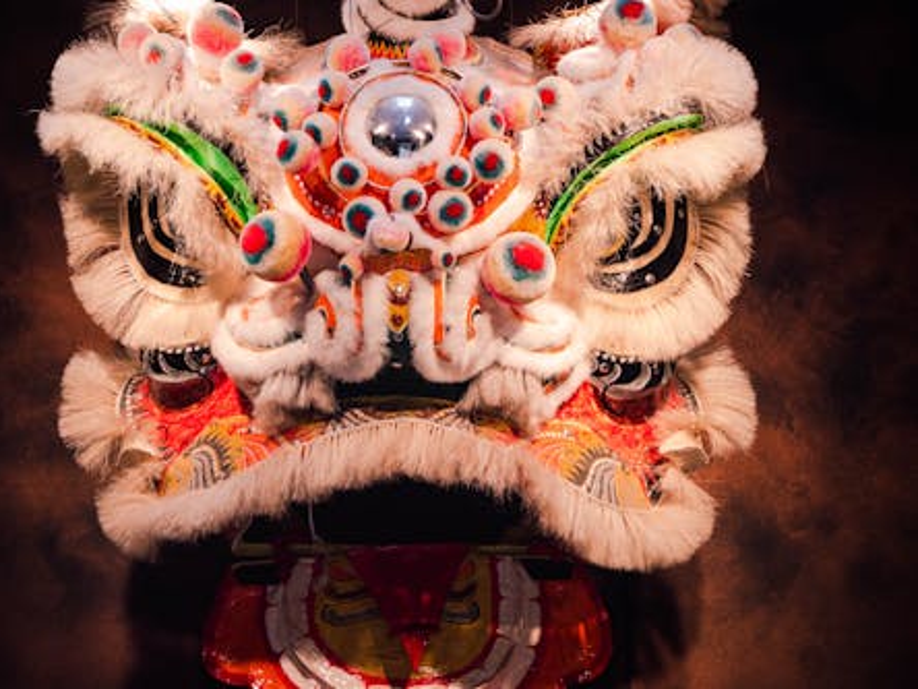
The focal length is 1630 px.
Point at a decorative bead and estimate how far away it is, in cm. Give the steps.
Position in the image: (517, 267)
Opposite edges: (480, 280), (555, 259)
Size in pixels = sqrt((555 - 480)^2 + (280 - 259)^2) = 78 px
Real size: about 6.2 cm
Distance = focal length * real size / size in pixels = 1630 * 6.2 / 78 = 129.6 cm
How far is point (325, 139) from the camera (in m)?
1.361
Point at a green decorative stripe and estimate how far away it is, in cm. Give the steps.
Position in the image: (606, 162)
Opposite edges: (544, 226), (699, 114)
Size in pixels = sqrt((699 - 544)^2 + (226 - 114)^2) = 191 px
Real size: about 16.3 cm
Distance = focal length * real size / size in pixels = 1630 * 16.3 / 191 = 139.1 cm
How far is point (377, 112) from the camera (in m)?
1.367
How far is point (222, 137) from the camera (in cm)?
138.9
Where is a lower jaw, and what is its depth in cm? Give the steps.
Position in the image: (404, 598)
Opposite edges: (218, 598), (598, 598)
Size in pixels = 598 - 218 = 380 px
Real size: about 35.4 cm
Distance = focal length * real size / size in pixels = 1630 * 35.4 / 380 = 151.8 cm
